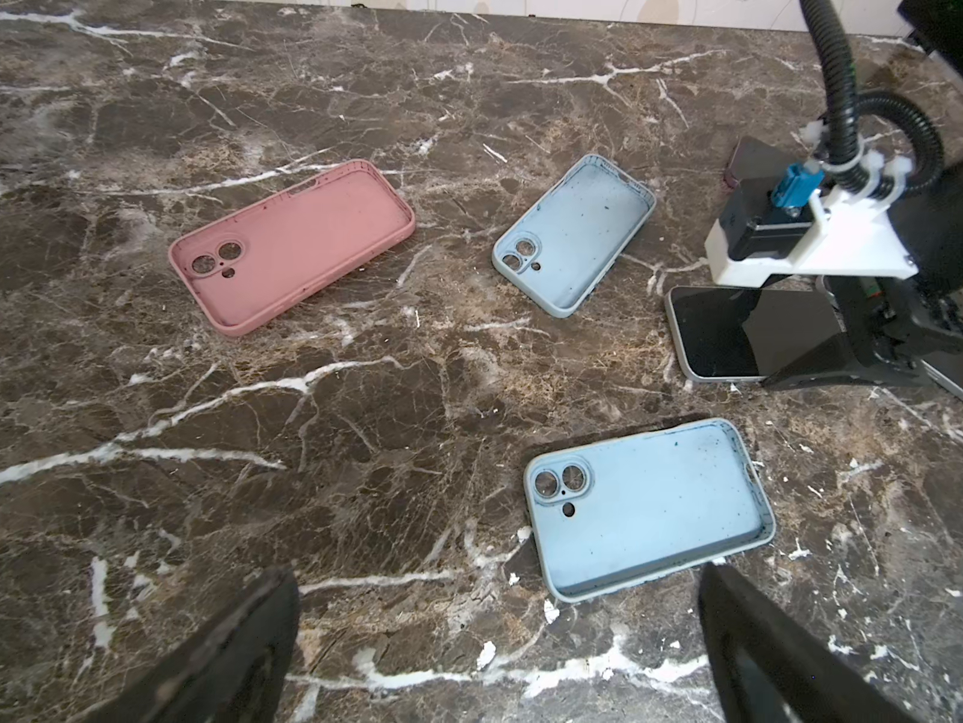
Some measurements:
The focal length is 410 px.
(1) Cropping away the half of the image without the phone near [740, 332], which half would be kept, right or left?
Solution: Right
(2) Which way, right or left, is the wrong direction to pan the camera to centre the phone?
Solution: Left
(3) Sorting the image centre and the pink case near [306, 234] by x descending, which comes first, the object or the centre?
Solution: The centre
(4) If a grasp were aimed at the exact centre of this view, on which side of the gripper would the pink case near [306, 234] be, right or left?
Solution: Left
